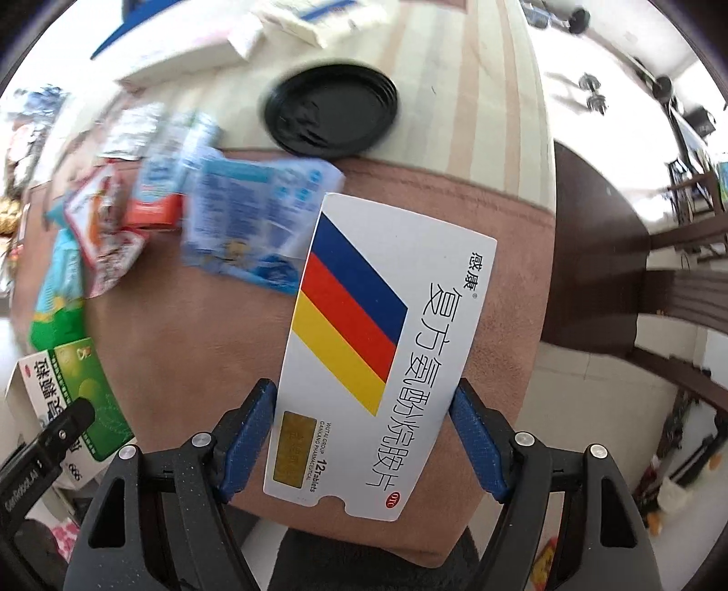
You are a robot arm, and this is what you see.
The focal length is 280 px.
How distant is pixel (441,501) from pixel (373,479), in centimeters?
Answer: 12.9 cm
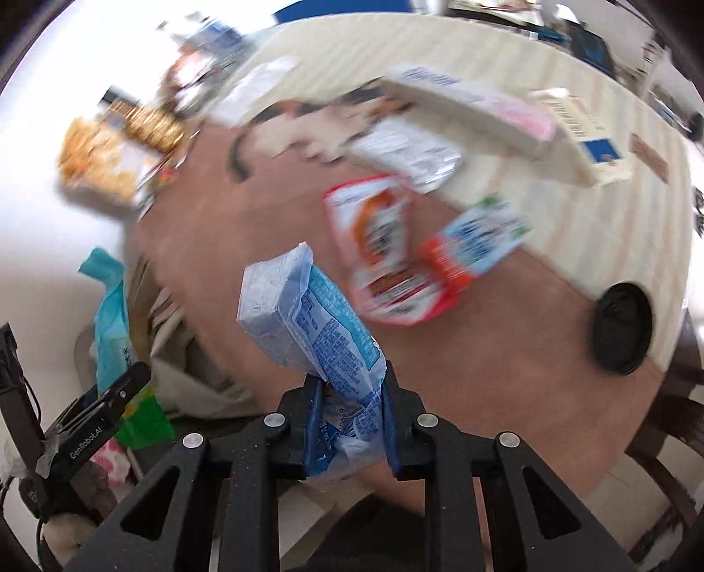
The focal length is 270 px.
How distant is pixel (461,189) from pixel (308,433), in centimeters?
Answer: 25.7 cm
